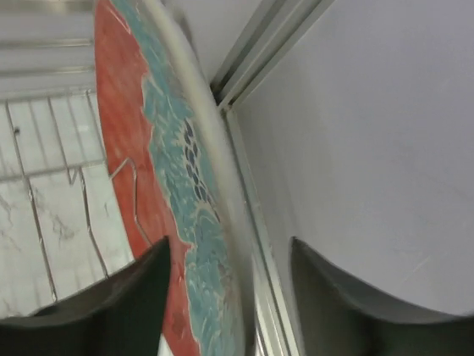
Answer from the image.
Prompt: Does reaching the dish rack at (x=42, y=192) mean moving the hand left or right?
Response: left

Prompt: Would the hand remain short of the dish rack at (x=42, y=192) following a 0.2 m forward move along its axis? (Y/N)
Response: N

